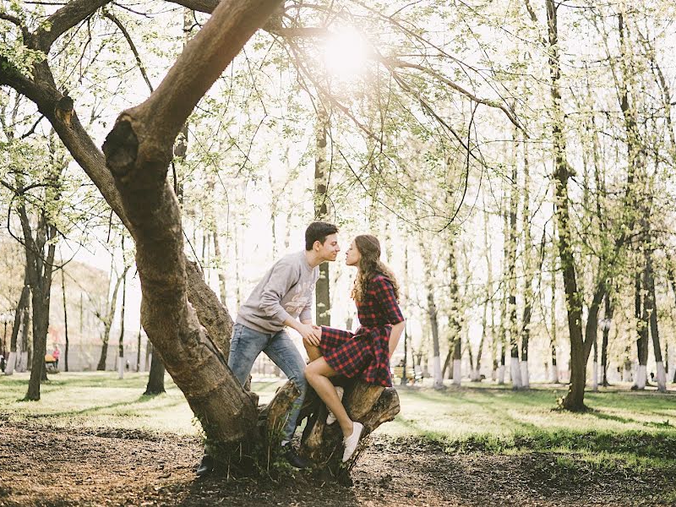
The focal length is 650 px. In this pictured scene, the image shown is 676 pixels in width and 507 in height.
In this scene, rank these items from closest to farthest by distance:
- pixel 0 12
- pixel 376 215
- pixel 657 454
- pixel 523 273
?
pixel 0 12 → pixel 657 454 → pixel 376 215 → pixel 523 273

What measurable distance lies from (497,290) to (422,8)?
6.30 metres

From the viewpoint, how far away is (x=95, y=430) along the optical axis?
372 inches

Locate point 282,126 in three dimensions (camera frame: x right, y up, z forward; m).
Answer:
(-0.88, 2.02, 10.24)

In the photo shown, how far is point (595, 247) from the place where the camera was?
13299 mm

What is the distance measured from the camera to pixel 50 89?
6104 mm

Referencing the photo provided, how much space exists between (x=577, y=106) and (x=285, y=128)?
5.10 meters

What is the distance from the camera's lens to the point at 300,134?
10.5 m

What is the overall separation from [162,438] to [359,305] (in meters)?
4.88

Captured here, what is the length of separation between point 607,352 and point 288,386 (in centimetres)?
2902

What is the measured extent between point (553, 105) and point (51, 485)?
23.0 feet

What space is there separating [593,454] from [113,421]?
7532 millimetres

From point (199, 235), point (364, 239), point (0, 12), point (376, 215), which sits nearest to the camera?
point (364, 239)

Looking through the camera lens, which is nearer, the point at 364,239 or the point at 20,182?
the point at 364,239

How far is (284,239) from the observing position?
28293 millimetres

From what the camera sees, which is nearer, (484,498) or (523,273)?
(484,498)

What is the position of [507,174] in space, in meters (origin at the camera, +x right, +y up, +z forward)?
(2.21, 1.03, 8.44)

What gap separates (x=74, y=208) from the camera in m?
9.83

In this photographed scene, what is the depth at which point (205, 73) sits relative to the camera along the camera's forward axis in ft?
11.8

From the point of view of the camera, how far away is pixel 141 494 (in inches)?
189

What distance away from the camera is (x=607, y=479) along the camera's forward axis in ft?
22.5

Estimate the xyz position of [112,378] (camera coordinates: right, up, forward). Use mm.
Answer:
(-9862, -5493, 28107)
